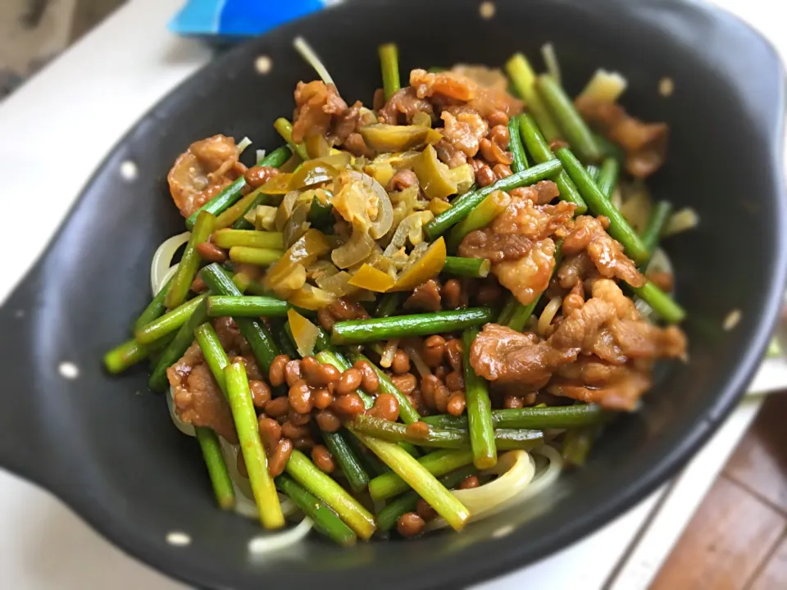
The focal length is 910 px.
the yellow pickled vegetable at column 398, row 137 length estimate	2.9 cm.
true width of the stir-fried dish	18.4 cm.
width across the yellow pickled vegetable at column 398, row 137	0.9 cm.
the cooked meat slice at column 516, row 356 camera depth	28.7 cm.
